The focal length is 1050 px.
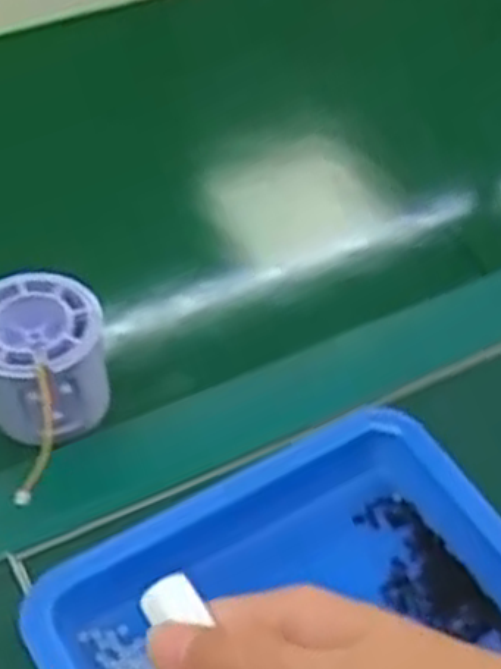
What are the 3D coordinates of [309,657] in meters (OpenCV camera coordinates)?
(0.016, 0.087, 0.276)

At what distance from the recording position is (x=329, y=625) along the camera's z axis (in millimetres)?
285

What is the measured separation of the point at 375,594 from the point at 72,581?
11.5 centimetres

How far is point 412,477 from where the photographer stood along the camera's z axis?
16.57 inches

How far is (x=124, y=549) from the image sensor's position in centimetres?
38.9

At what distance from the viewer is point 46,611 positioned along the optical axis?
14.62 inches

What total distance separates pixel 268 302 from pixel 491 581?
188 mm

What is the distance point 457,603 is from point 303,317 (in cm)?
17.7

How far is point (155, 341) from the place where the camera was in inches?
19.78

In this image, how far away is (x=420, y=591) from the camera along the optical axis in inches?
15.74

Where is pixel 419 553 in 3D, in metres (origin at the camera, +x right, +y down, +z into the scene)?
(0.067, 0.088, 0.411)

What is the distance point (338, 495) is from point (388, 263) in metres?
0.15

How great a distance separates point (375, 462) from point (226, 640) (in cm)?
15.7

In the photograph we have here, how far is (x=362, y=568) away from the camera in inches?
16.04

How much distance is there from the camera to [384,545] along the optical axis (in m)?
0.41

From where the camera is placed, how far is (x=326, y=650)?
0.908 feet

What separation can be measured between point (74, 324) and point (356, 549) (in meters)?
0.15

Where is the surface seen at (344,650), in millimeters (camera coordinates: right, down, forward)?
(25, 85, 276)
